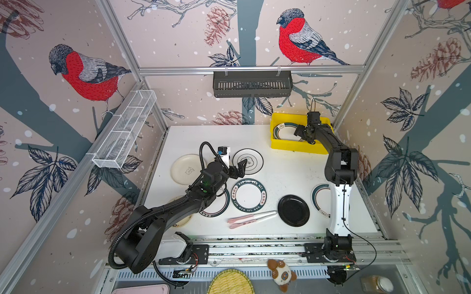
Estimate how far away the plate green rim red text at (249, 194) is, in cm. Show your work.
Physical size ≈ 18.5 cm
Endpoints: (231, 194), (267, 194)
Size in pixels = 267 − 231 = 36 px
Focal length ≈ 180 px
Distance = focal length × physical size / size in pixels = 180 × 18.5 / 36 = 92.5 cm
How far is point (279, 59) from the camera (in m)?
0.956
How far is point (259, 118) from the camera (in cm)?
125.4
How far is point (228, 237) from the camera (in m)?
0.810
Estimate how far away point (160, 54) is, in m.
0.925
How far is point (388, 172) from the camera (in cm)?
81.3
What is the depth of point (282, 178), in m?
0.984
